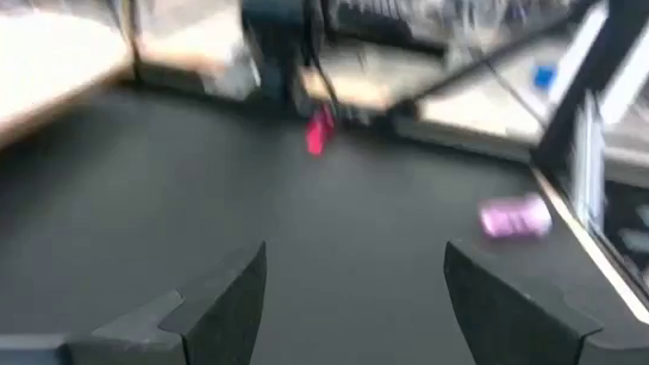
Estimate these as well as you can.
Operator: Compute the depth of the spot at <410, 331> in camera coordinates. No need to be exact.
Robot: 0.25 m
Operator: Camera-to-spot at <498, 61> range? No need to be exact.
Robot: 0.42 m
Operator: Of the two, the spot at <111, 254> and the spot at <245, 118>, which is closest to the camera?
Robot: The spot at <111, 254>
